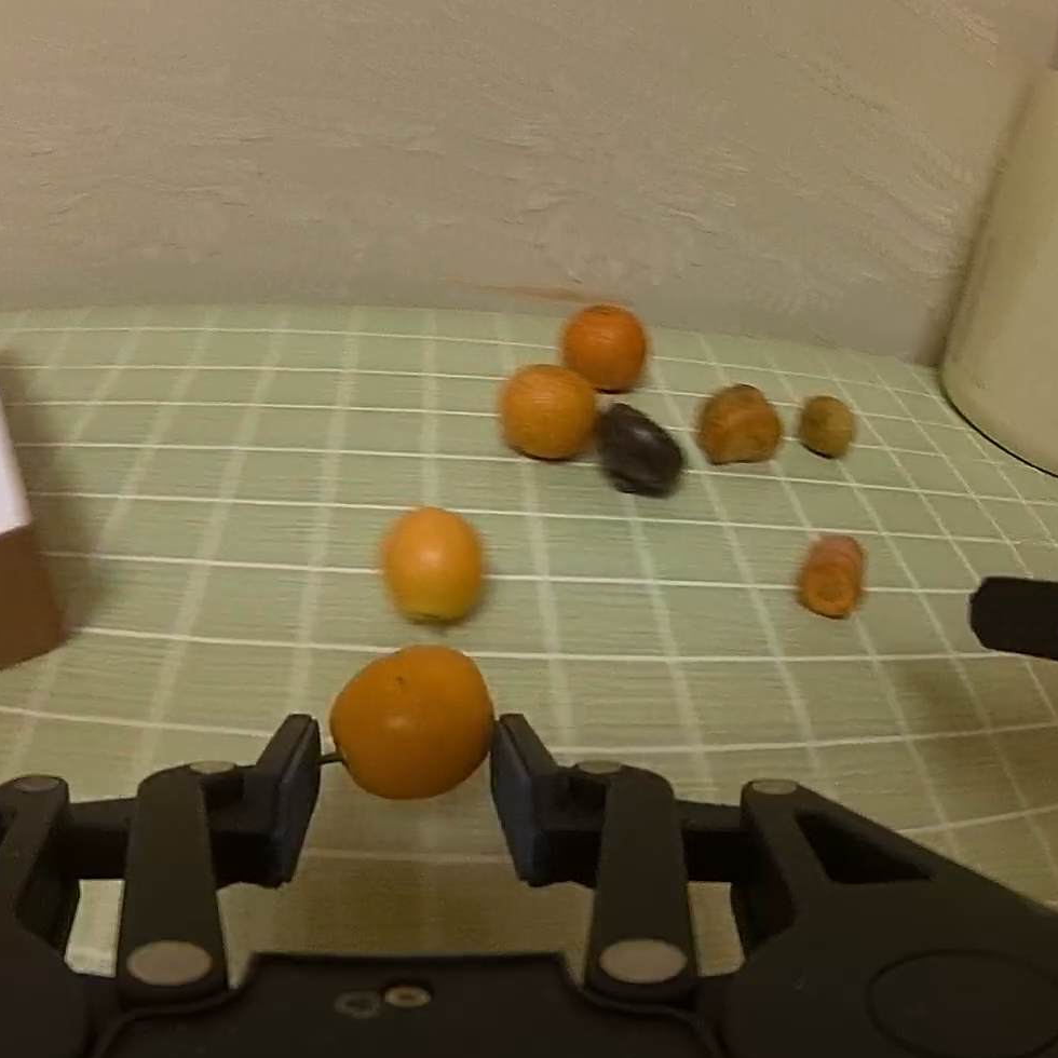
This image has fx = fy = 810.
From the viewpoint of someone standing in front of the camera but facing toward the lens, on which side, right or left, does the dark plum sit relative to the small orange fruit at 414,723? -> Left
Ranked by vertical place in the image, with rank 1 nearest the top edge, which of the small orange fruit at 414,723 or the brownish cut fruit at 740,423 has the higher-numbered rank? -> The small orange fruit
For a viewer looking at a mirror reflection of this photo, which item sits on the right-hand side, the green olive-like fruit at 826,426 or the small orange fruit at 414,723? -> The small orange fruit
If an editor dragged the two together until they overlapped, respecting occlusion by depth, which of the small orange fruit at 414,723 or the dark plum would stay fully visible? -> The small orange fruit
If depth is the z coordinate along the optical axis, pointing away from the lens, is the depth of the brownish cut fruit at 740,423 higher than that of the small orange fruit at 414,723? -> Yes
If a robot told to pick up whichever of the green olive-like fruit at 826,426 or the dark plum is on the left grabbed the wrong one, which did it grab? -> The green olive-like fruit
